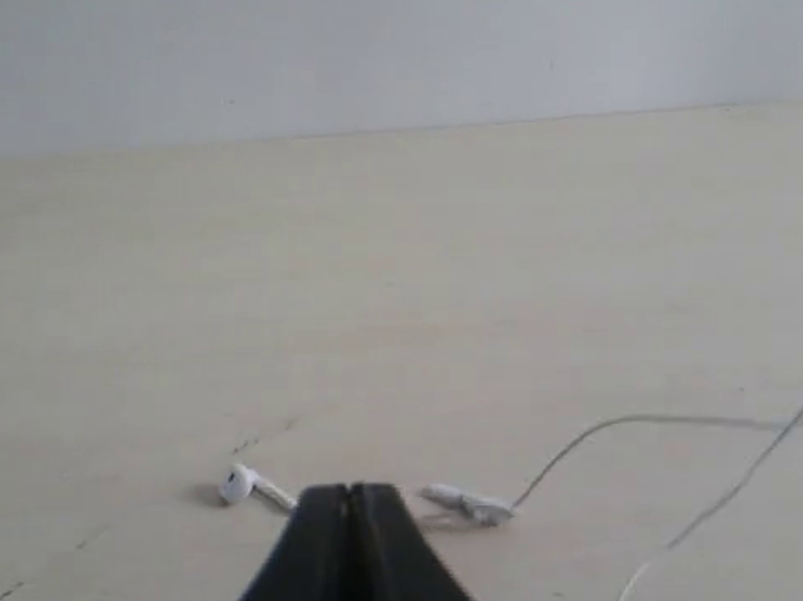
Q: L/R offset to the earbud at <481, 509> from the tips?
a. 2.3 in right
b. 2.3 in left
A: a. 2.3 in right
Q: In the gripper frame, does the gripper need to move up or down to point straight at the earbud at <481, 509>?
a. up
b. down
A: b. down
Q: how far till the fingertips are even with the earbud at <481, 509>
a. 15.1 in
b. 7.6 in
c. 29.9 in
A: b. 7.6 in
